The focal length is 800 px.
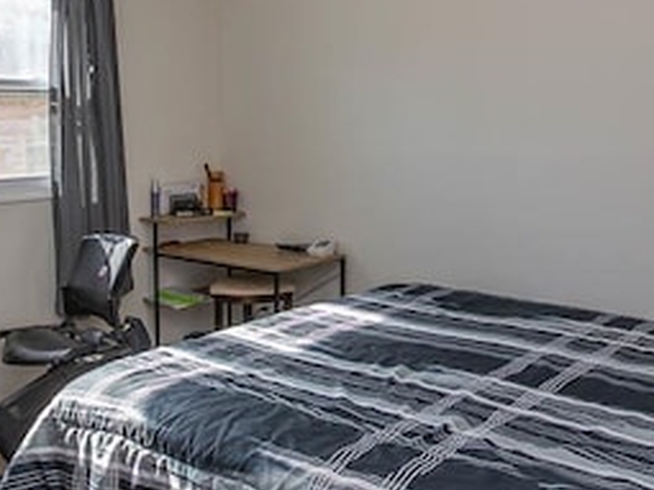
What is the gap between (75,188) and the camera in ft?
12.1

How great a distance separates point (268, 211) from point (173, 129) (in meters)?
0.68

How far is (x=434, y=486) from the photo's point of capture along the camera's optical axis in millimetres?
1510

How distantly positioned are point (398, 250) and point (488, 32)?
109 cm

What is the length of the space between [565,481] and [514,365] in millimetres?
726

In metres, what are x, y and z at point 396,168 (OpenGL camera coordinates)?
(0.32, 0.37, -3.83)

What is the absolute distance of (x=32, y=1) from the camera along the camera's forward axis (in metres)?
3.62

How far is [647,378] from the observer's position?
2141mm

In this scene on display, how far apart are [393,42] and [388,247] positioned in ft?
3.21

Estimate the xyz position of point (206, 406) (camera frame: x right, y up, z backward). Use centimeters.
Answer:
(-28, -37, -188)

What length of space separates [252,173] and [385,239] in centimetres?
92

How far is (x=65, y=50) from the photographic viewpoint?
3.60m

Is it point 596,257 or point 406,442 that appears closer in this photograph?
point 406,442

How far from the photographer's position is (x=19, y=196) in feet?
11.7

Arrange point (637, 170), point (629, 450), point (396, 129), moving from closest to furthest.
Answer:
point (629, 450) → point (637, 170) → point (396, 129)

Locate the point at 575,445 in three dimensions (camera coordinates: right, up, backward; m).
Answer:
(0.51, -0.41, -1.70)

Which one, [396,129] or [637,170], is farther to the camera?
[396,129]

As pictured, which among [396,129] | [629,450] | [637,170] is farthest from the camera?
[396,129]

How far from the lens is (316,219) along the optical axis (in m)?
4.16

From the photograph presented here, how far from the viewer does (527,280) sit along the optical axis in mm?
3496

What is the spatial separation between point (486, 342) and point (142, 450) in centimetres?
113

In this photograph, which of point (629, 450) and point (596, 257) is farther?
point (596, 257)

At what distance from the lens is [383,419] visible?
6.03ft
